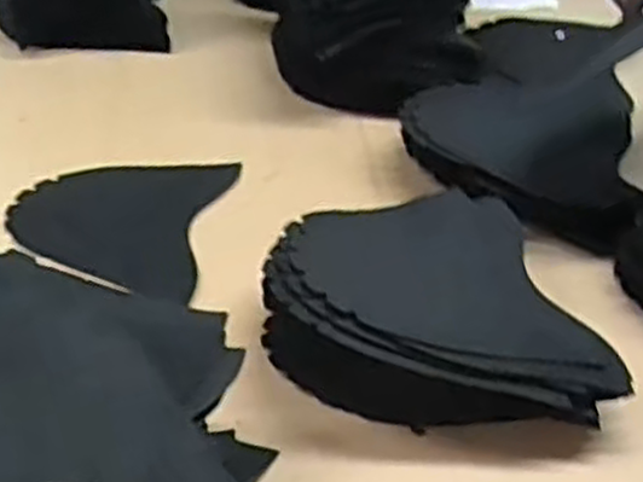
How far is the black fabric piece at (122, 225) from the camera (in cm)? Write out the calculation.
Edges: (18, 195), (222, 194)
True size ≈ 21.2 cm
Size in the image = √((222 - 18)² + (195 - 194)²) = 204 px
Focal length ≈ 920 px
Depth = focal length × true size / size in the image = 920 × 21.2 / 204 = 95.6 cm
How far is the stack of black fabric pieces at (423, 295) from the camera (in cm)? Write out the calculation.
Edges: (268, 358), (613, 348)
True size ≈ 30.5 cm
Size in the image = √((613 - 268)² + (358 - 348)²) = 345 px
Depth = focal length × true size / size in the image = 920 × 30.5 / 345 = 81.3 cm
